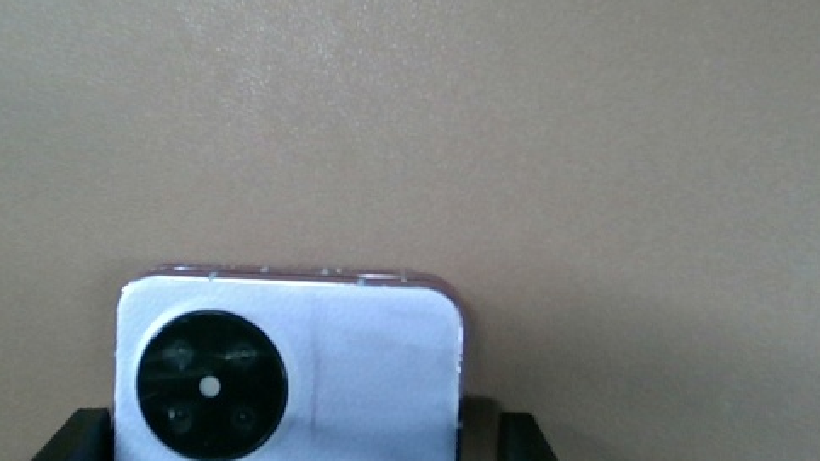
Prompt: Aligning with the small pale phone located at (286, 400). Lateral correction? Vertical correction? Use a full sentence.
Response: The end effector points straight at the small pale phone located at (286, 400) after shifting 0.1 inches left and 0.8 inches up.

